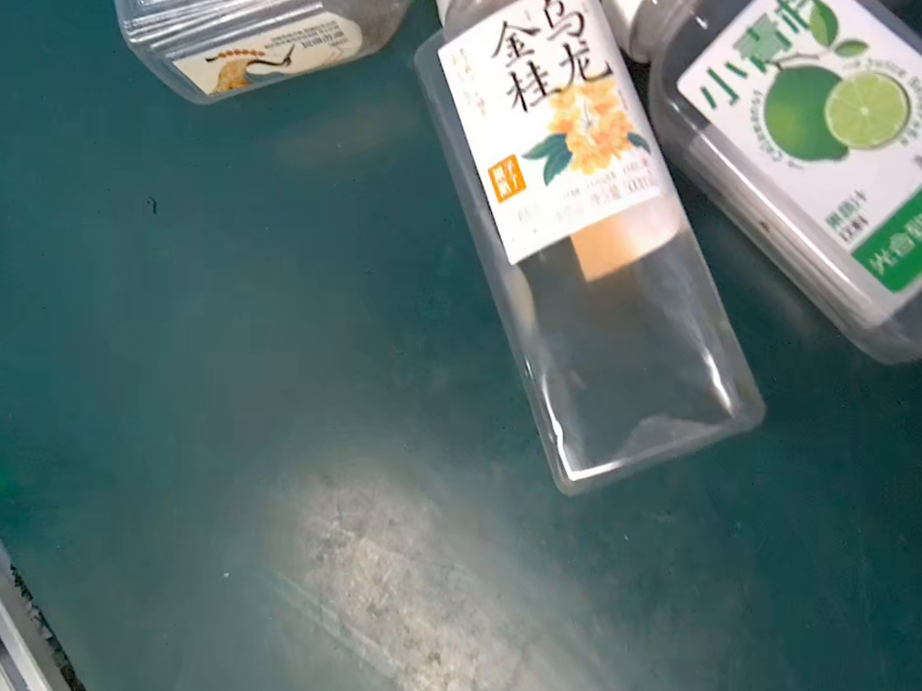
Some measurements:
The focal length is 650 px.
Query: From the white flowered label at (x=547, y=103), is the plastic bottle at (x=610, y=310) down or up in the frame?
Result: Down
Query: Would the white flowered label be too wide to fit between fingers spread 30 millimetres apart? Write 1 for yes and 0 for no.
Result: 1
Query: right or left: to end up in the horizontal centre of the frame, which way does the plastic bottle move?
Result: Left
